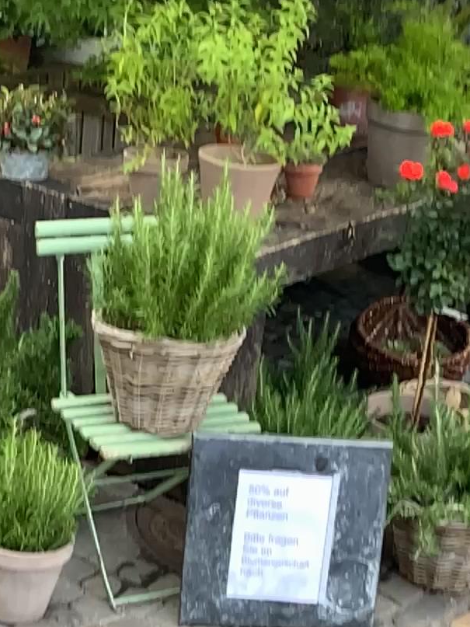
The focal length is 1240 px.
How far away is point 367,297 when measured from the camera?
428cm

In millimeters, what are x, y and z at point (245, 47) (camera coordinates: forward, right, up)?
(3003, 23, 629)

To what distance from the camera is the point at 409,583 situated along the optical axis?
3.02m

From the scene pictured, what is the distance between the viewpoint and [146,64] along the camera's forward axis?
3.22 meters

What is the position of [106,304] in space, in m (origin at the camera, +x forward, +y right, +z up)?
(2.75, -0.29, 0.02)

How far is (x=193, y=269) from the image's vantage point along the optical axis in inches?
107

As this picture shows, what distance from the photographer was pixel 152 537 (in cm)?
302

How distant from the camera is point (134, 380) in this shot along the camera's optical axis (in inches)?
111

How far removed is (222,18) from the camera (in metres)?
3.24

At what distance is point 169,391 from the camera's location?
2776 millimetres

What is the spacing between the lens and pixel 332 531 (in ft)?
9.20
